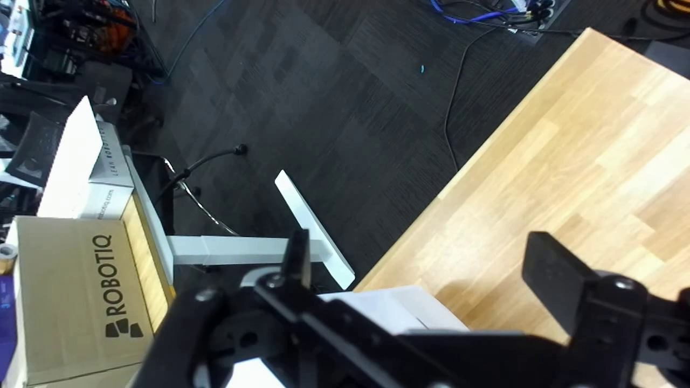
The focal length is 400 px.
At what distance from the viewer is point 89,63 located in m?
2.886

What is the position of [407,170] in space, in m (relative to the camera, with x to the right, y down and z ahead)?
(0.239, -0.096, 1.504)

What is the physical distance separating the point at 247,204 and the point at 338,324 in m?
2.112

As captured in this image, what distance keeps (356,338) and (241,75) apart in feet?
7.882

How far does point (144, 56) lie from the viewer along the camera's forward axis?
3.185 m

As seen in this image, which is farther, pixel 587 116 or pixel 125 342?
pixel 125 342

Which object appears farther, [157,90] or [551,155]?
[157,90]

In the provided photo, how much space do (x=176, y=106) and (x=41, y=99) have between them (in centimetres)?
76.4

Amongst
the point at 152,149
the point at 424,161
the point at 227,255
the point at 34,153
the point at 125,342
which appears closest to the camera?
the point at 125,342

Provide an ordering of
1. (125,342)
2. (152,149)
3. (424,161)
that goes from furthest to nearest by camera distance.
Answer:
(152,149) → (424,161) → (125,342)

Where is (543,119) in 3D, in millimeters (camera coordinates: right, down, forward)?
(249, -96, 497)

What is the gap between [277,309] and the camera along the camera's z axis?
0.104m

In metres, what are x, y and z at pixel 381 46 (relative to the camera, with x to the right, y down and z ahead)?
(0.152, -0.615, 1.624)

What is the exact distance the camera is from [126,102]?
316.2cm

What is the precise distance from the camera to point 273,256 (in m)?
1.366

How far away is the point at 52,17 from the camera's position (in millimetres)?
3042

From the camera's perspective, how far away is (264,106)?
2115 millimetres

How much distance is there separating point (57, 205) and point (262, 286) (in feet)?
4.528

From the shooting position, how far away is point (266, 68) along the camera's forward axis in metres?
2.137

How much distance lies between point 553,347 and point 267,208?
6.503 ft

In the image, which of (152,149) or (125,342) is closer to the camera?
(125,342)

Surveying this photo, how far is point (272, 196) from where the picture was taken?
2.007 metres

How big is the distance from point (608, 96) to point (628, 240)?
0.165m
